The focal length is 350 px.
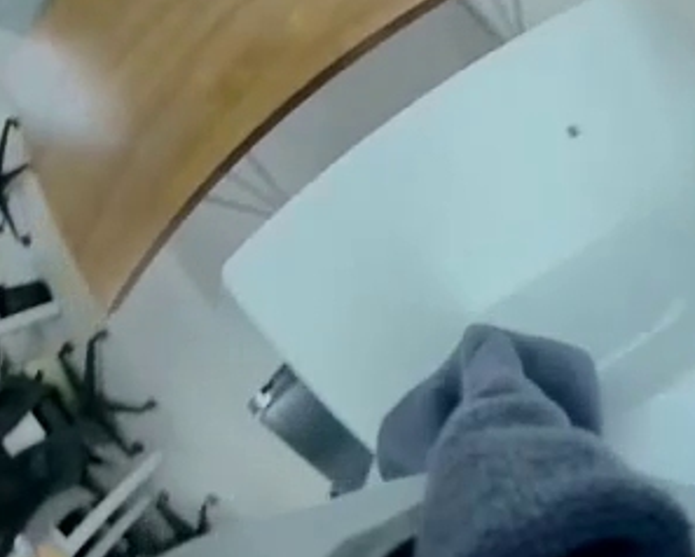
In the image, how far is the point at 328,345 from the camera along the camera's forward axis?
0.415 meters

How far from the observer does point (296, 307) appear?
1.373 ft

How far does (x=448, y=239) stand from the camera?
0.350 metres

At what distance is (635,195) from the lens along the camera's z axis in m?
0.273

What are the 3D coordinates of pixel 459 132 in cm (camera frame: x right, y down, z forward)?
(10.1, -14.7, 32.7)

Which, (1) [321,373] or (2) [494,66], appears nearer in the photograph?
(2) [494,66]

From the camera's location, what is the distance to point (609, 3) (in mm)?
245

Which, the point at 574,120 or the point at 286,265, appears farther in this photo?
the point at 286,265

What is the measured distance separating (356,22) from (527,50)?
189 millimetres

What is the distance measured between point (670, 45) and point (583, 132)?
15.5cm

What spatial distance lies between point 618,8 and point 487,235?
29.3 centimetres

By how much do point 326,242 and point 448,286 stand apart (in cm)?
13.7

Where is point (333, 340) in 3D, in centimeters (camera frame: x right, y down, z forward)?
(-1.7, 6.9, 41.2)

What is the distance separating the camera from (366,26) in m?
0.358

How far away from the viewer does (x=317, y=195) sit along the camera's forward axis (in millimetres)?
386

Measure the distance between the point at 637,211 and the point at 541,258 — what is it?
119mm

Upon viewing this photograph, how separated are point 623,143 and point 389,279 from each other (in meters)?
0.288

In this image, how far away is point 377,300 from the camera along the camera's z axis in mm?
386

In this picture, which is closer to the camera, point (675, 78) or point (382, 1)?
point (675, 78)

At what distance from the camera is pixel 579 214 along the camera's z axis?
0.978ft

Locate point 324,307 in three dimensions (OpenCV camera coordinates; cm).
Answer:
(-2.6, 3.2, 40.7)
